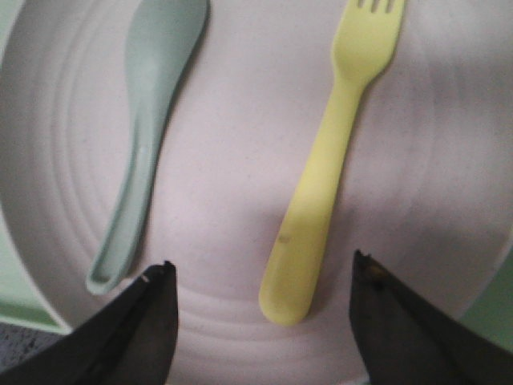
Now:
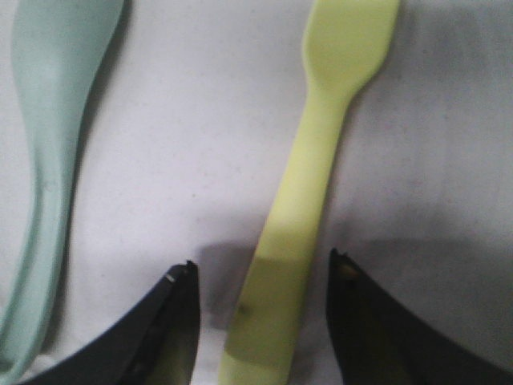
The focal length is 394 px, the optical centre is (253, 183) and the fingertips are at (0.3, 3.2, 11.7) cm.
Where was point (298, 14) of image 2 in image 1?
[329, 28]
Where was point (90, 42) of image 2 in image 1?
[181, 46]
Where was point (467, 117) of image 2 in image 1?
[449, 114]
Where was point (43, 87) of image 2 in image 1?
[147, 76]
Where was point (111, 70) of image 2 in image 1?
[192, 66]
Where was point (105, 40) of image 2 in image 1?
[191, 45]
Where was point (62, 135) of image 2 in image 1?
[155, 111]
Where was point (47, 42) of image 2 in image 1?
[153, 45]
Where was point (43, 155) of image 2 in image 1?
[141, 125]
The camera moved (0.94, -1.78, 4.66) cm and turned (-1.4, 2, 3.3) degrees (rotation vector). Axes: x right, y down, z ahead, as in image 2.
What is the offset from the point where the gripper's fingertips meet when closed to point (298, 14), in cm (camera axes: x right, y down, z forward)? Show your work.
In image 1: (329, 28)
Lens distortion: small
Corrected for the turn = (329, 28) rotated by (1.4, -2, -3.3) degrees = (306, 14)
Disparity in x = 306 - 298 = 8 px, too small to triangulate
Depth by eye: about 12.3 cm
Right of the camera = (x - centre x) * depth / focal length = (298 - 253) * 12.3 / 394 = 1.4 cm
Down from the camera = (y - centre y) * depth / focal length = (14 - 183) * 12.3 / 394 = -5.3 cm
Offset = (right, down, depth) - fingertips = (1.4, -5.3, 12.3) - (0.3, 3.2, 11.7) = (1.1, -8.5, 0.6) cm
Between the fingers? no
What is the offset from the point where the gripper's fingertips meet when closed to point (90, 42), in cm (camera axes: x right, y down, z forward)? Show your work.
In image 1: (181, 46)
Lens distortion: small
Corrected for the turn = (181, 46) rotated by (1.4, -2, -3.3) degrees = (158, 39)
Disparity in x = 158 - 90 = 68 px
Pixels from centre = 158 - 253 = -95 px
Depth = (focal length * move right - pixels from centre * move ahead) / disparity = (394 * 0.94 - (-95) * 4.66) / 68 = (370.36 - (-442.7)) / 68 = 813.06 / 68 = 12.0 cm
Right of the camera = (x - centre x) * depth / focal length = (90 - 253) * 12.0 / 394 = -5.0 cm
Down from the camera = (y - centre y) * depth / focal length = (42 - 183) * 12.0 / 394 = -4.3 cm
Offset = (right, down, depth) - fingertips = (-5.0, -4.3, 12.0) - (0.3, 3.2, 11.7) = (-5.3, -7.5, 0.3) cm
Between the fingers? no
